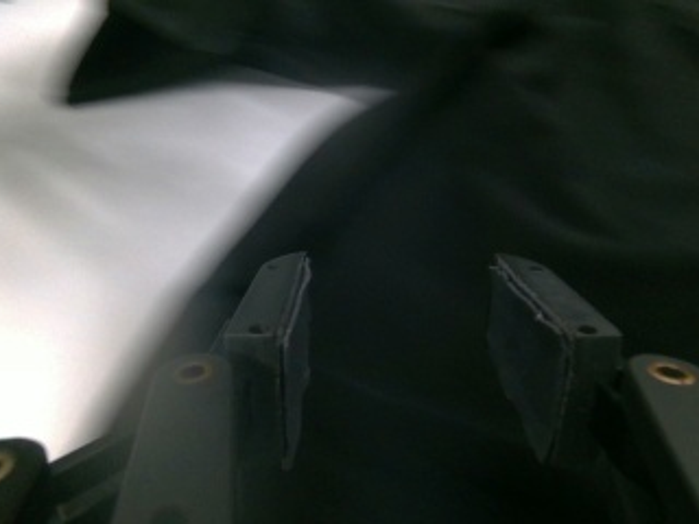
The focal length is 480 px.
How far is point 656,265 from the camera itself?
0.531 ft

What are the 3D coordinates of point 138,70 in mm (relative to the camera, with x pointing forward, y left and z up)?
(239, 106, 96)

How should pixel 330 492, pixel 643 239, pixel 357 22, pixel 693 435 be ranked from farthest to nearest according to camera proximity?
pixel 357 22, pixel 643 239, pixel 330 492, pixel 693 435

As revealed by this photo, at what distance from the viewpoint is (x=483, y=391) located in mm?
141

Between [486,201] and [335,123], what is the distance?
0.077 meters

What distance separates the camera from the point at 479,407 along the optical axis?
0.138m

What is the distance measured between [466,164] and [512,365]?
12.2cm

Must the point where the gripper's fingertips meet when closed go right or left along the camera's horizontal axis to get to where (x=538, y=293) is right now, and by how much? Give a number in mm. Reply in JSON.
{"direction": "right", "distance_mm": 22}

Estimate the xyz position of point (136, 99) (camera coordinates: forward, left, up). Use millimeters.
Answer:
(231, 103, 79)

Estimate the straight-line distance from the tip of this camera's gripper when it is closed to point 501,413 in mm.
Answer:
53

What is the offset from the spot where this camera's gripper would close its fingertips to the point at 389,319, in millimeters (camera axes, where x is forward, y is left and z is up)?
(45, -3, -13)

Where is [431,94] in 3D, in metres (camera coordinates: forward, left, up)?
(0.215, -0.037, 0.076)

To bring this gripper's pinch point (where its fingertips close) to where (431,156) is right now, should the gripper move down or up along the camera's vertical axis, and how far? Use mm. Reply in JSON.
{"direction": "up", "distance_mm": 50}

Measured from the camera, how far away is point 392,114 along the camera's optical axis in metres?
0.210

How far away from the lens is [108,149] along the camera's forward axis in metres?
0.212

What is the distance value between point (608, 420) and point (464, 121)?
163 mm

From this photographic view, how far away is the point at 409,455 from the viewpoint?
134 mm

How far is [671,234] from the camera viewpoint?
0.168 meters

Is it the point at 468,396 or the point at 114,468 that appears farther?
the point at 468,396

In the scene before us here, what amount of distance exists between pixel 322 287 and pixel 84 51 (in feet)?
0.640

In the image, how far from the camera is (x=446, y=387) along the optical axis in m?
0.143

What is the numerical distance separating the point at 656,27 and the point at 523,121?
0.338 ft

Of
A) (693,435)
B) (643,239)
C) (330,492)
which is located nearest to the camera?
(693,435)

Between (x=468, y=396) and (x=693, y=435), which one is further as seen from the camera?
(x=468, y=396)

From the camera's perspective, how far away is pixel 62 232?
18.7 centimetres

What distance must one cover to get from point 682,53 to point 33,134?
0.309 m

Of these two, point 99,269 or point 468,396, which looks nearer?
point 468,396
